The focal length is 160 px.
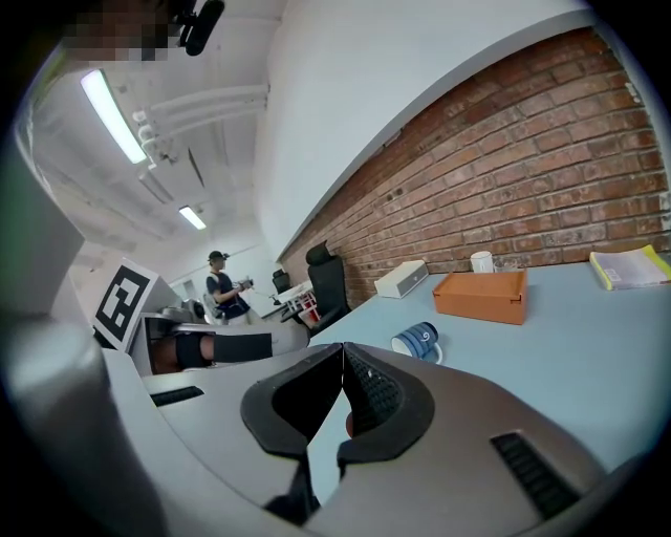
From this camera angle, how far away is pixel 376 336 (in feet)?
1.535

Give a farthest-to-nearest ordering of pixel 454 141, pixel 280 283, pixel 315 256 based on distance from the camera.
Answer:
pixel 280 283 > pixel 315 256 > pixel 454 141

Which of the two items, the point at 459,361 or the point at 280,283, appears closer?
the point at 459,361

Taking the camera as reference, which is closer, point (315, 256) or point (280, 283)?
point (315, 256)

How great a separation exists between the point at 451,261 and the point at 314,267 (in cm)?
111.9

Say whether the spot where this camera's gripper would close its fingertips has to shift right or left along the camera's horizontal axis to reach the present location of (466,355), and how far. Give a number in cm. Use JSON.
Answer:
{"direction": "right", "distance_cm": 26.3}

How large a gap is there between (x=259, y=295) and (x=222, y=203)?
2426 mm

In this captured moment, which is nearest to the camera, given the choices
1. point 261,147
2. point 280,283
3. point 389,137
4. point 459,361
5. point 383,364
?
point 383,364

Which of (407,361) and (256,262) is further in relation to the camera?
(256,262)

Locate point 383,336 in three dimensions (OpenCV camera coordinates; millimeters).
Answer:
(127, 210, 453)

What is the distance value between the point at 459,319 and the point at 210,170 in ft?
11.282

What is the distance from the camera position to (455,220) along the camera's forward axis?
535 millimetres

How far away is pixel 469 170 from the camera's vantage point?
16.33 inches

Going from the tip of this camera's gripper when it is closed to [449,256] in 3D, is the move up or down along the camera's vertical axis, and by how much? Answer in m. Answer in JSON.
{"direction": "up", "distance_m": 0.099}

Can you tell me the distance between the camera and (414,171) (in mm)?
586

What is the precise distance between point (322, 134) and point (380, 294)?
36.43 inches

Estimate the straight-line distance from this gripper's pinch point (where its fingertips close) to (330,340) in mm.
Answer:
498

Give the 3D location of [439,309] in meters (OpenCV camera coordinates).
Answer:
(0.291, 0.127, 0.419)

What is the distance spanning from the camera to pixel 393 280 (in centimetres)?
66.8

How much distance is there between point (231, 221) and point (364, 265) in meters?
4.299

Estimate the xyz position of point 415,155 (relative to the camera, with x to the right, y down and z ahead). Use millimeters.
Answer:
(309, -464, 547)

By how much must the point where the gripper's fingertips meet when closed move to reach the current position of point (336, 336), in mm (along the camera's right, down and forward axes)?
(-14, 207, 462)

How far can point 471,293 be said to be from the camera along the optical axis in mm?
325

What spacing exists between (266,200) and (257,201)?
1036 millimetres

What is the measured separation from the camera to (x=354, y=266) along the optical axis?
128.1cm

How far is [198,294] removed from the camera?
3372 mm

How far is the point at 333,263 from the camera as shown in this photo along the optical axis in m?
1.233
